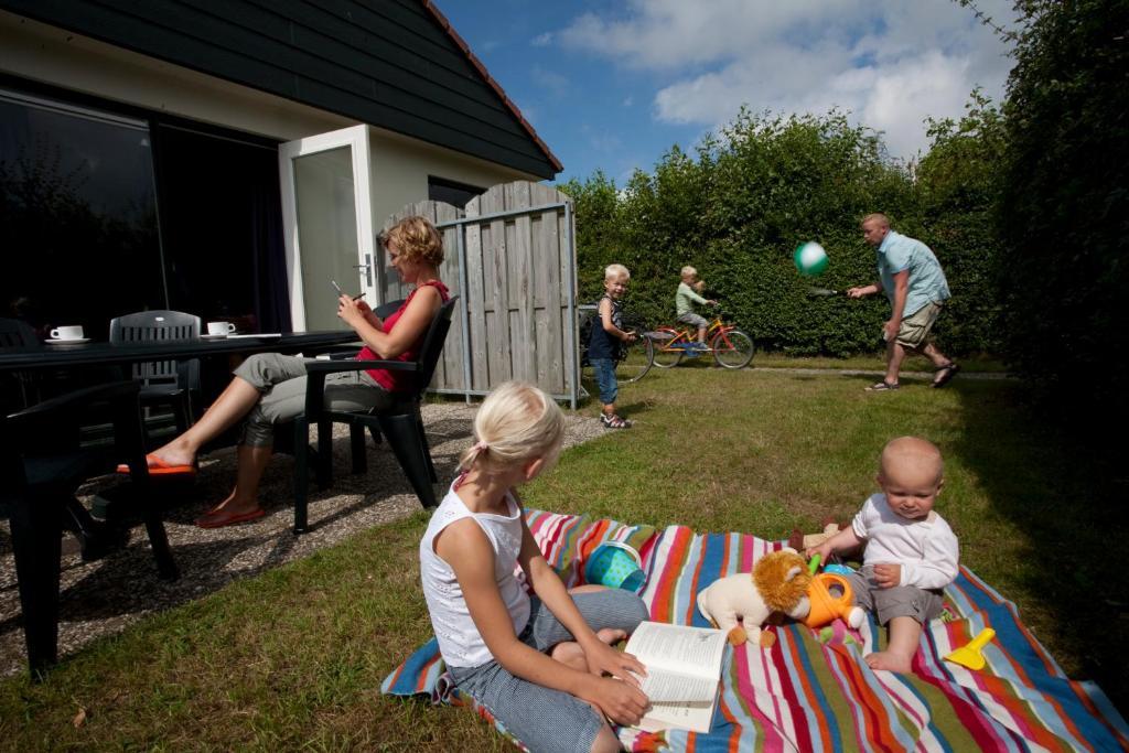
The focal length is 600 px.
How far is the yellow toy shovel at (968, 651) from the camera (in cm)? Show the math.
Edge pixels: (948, 662), (993, 629)
Real span ≈ 16.3 cm
Span in pixels = sqrt((993 - 948)^2 + (662 - 629)^2) = 56 px
Distance from the camera = focal length * real span / span in pixels = 600 * 16.3 / 56 = 174.6 cm
